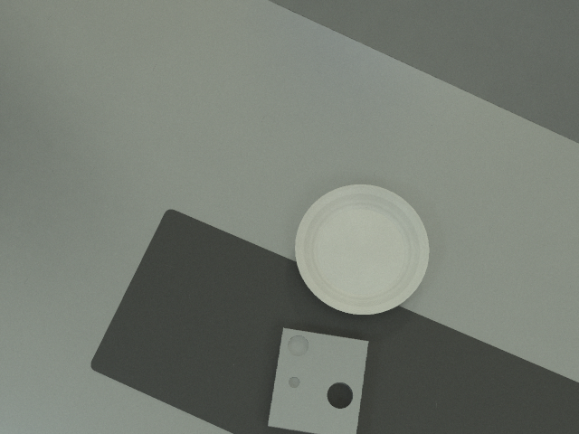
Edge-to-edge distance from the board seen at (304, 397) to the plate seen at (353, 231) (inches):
1.1
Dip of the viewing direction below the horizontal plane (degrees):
74
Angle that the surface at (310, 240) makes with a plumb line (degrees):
60
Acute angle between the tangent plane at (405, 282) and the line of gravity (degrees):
60
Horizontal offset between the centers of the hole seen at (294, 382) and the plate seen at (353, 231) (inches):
6.9
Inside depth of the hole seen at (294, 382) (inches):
0.2
